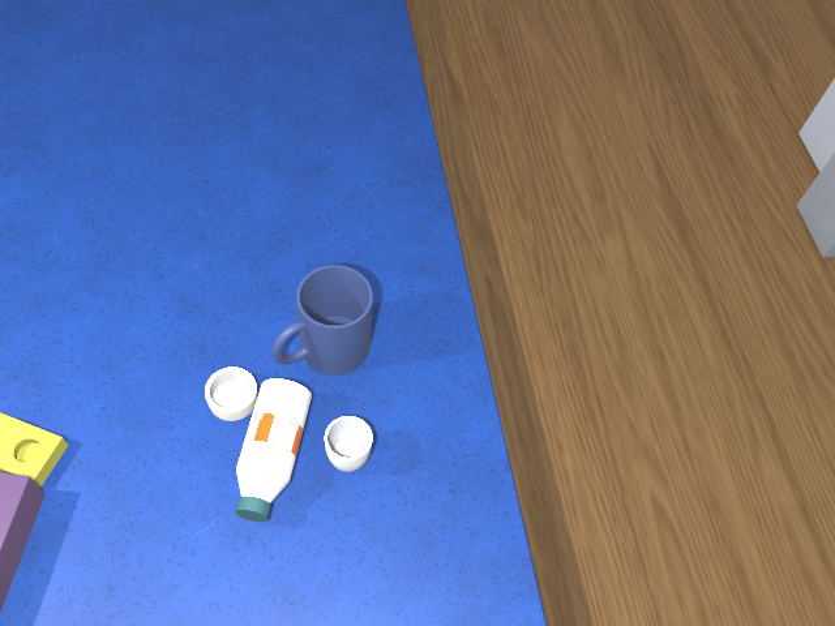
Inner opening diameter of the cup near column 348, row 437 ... 4.0 centimetres
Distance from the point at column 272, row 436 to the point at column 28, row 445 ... 23.8 centimetres
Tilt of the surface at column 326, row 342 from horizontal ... 90°
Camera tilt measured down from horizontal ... 57°
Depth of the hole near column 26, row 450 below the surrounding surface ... 1.0 centimetres
